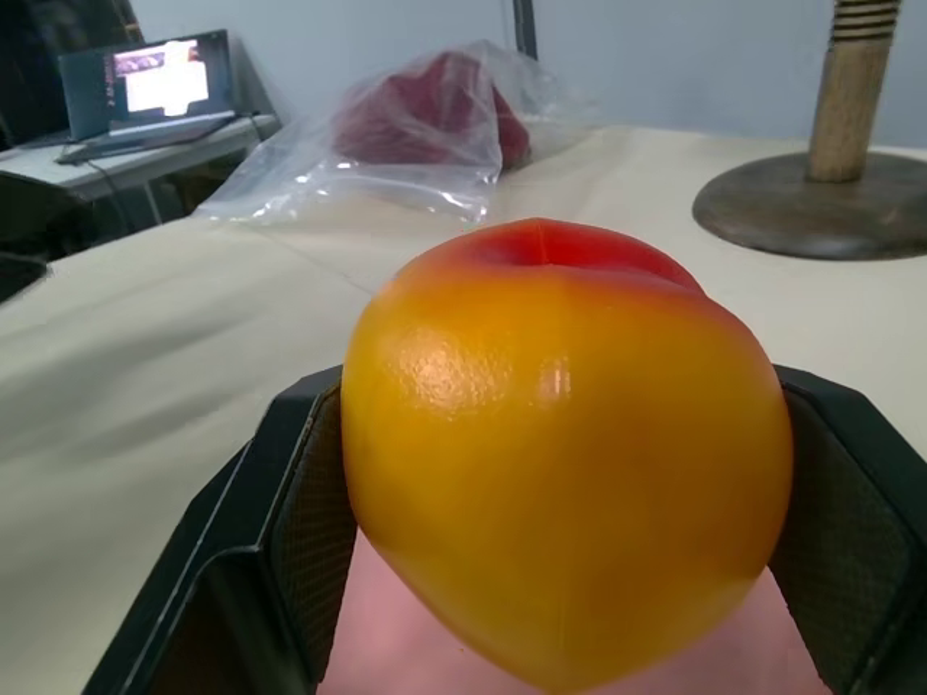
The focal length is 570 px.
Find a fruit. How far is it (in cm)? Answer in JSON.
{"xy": [564, 462], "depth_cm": 6.1}
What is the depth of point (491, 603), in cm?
6.8
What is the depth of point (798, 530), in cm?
7.4
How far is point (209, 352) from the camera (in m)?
0.349
